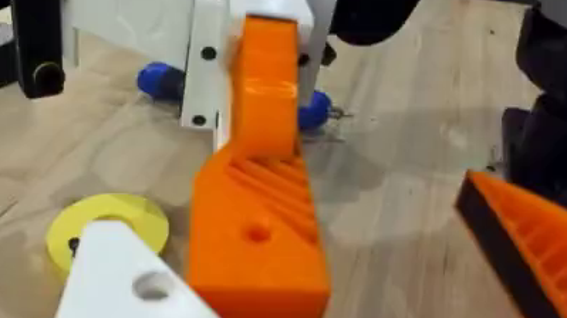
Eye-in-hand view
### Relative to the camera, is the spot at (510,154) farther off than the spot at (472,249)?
Yes.

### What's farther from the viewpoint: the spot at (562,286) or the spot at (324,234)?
The spot at (324,234).

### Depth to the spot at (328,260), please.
15.5 in.

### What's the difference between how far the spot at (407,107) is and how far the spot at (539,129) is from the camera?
5.7 in.

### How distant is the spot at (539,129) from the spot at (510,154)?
2.4 in.

